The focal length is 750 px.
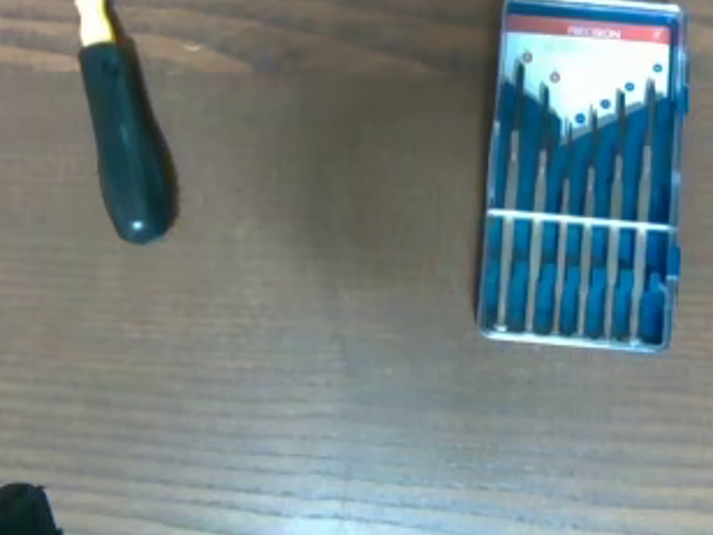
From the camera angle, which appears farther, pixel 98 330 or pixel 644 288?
pixel 98 330

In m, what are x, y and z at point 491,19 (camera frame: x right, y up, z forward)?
(0.054, 0.098, 0.294)

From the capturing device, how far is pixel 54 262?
11.78 inches

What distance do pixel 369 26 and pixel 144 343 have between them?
0.493 ft

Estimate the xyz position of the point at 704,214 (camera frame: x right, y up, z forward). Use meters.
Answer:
(0.135, 0.021, 0.279)

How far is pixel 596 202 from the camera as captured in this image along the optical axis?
0.275m

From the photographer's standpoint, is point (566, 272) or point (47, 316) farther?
point (47, 316)

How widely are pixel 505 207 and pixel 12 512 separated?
0.713 feet

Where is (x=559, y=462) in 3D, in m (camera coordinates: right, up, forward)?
(0.076, -0.073, 0.275)

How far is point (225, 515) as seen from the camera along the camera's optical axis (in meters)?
0.284

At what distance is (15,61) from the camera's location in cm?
30.9

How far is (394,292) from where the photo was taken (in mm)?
287

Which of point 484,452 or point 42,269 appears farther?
point 42,269

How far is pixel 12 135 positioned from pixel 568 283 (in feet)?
0.727

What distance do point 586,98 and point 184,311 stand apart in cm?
17.4

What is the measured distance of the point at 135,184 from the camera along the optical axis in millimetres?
280

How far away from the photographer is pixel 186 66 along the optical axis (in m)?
0.303

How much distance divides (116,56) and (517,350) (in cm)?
18.6

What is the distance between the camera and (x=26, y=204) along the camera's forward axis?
0.992 feet

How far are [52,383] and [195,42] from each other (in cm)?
14.2

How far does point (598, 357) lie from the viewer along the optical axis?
278mm
